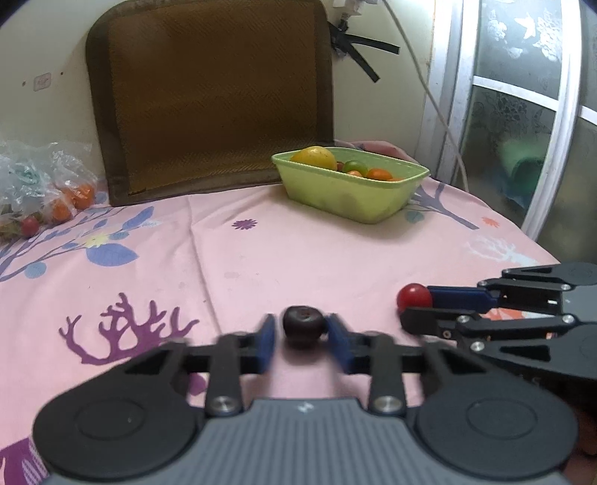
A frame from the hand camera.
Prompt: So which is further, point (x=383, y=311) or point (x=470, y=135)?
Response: point (x=470, y=135)

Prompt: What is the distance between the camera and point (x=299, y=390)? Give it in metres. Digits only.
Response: 0.134

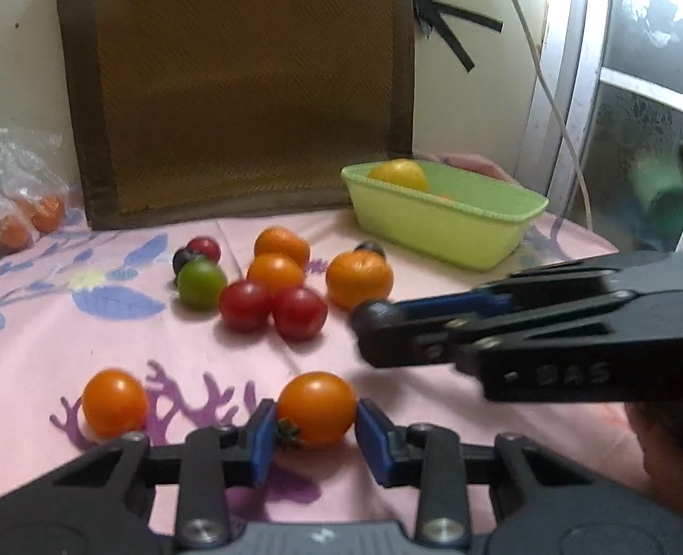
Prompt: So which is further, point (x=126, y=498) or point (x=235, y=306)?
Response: point (x=235, y=306)

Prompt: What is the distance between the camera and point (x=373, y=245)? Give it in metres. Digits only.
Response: 0.285

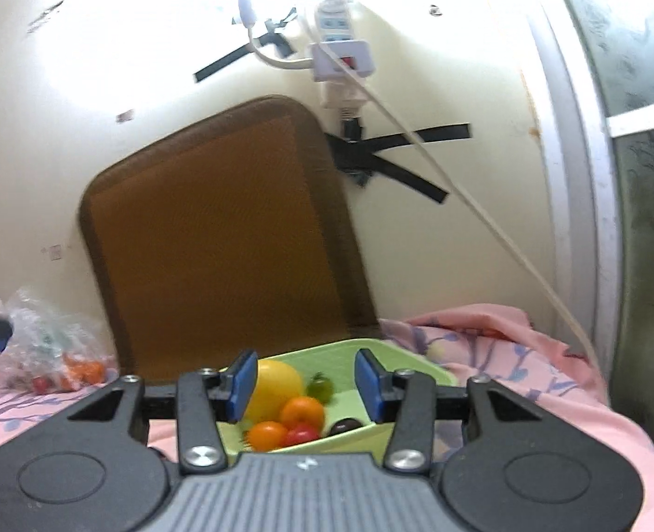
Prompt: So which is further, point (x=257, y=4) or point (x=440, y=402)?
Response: point (x=257, y=4)

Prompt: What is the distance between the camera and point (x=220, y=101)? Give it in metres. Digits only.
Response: 0.400

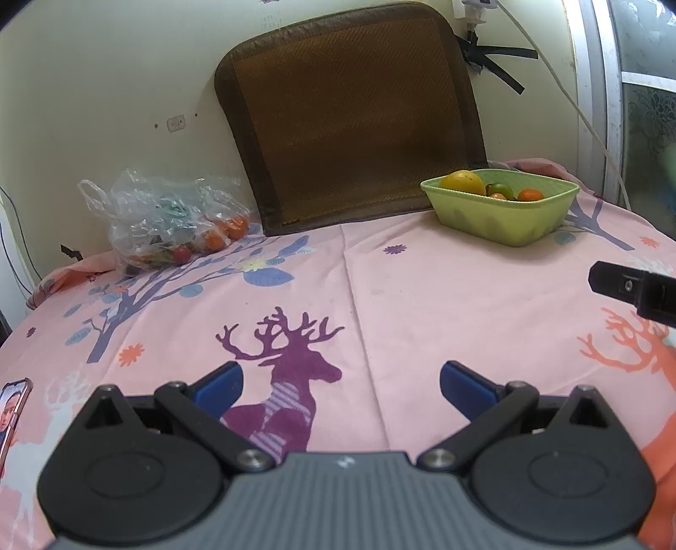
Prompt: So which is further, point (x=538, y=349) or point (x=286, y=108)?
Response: point (x=286, y=108)

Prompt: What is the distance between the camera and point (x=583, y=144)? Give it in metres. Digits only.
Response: 0.453

